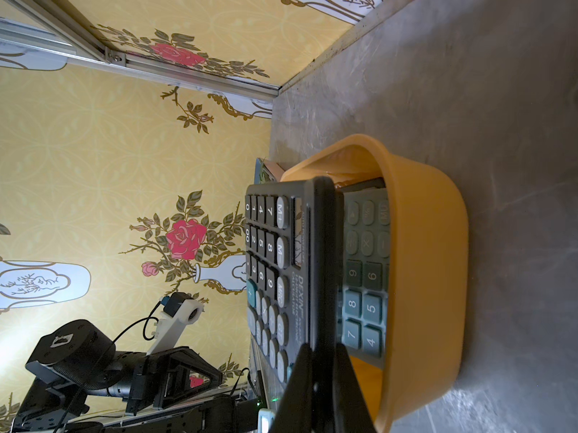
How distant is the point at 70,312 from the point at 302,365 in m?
0.950

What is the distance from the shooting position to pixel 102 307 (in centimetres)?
79.7

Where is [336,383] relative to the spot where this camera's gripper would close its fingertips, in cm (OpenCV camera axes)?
(0.2, -0.4, -2.2)

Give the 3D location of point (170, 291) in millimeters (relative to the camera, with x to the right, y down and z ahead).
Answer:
(-376, 225, 839)

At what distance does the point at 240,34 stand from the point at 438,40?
0.357m

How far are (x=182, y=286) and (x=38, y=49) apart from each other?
24.51 inches

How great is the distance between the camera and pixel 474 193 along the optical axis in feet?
0.444

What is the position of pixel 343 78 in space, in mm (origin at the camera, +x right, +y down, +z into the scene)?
(74, -170, 313)

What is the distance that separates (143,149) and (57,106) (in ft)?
0.606

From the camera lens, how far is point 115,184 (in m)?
0.729

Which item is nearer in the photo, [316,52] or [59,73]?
[316,52]

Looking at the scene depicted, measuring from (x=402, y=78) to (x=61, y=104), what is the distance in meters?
0.801

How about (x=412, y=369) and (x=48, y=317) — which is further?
(x=48, y=317)

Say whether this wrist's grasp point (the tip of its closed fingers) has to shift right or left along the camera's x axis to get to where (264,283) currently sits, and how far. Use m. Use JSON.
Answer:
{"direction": "left", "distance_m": 0.026}

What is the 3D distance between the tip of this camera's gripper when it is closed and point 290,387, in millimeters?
26

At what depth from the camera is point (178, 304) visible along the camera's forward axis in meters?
0.419

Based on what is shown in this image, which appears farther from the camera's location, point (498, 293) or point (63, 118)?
point (63, 118)

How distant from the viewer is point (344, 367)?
78 mm

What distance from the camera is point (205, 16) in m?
0.391

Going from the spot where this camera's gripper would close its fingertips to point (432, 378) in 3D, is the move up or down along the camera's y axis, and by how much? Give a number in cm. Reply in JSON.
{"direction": "down", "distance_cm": 3.1}

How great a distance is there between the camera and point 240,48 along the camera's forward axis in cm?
48.3

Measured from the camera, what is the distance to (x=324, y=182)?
7.9cm

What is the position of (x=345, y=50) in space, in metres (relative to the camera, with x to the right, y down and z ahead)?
(0.077, -0.207, 0.318)

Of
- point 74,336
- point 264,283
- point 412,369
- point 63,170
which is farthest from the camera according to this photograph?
point 63,170

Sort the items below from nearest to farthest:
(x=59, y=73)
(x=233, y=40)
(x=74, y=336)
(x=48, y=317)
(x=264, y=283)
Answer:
(x=264, y=283), (x=74, y=336), (x=233, y=40), (x=59, y=73), (x=48, y=317)

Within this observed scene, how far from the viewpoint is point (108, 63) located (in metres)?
0.611

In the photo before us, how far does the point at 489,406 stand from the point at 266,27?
1.543ft
